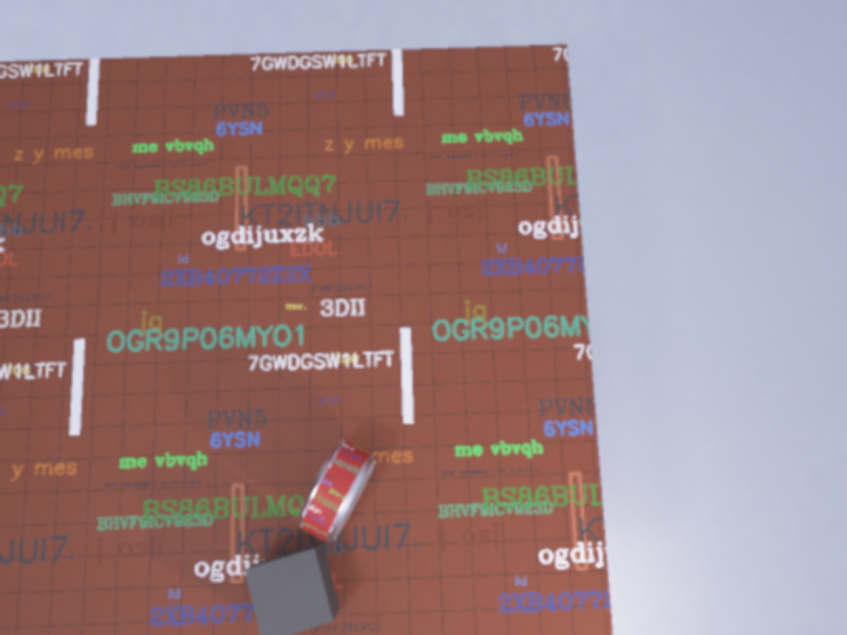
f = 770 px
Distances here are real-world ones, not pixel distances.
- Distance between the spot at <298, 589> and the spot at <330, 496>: 3 inches
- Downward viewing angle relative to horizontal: 79 degrees
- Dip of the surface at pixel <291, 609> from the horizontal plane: 0 degrees
